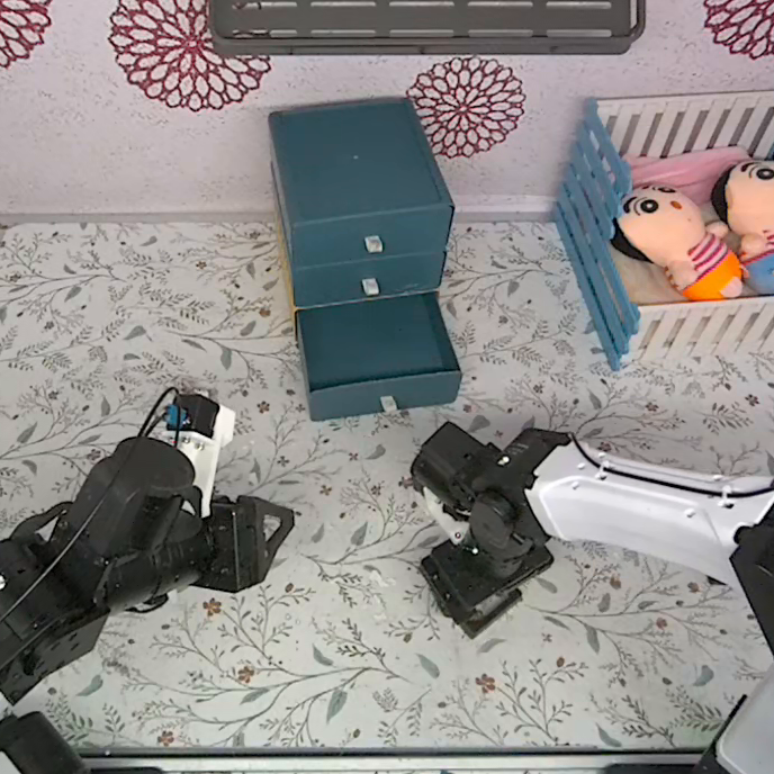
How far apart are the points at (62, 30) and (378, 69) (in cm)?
40.5
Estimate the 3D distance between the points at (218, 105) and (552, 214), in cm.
51.6
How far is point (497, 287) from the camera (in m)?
1.16
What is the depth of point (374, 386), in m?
1.00
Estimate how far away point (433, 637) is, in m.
0.86
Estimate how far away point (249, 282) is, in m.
1.17
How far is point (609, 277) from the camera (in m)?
1.07
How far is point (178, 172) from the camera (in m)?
1.23
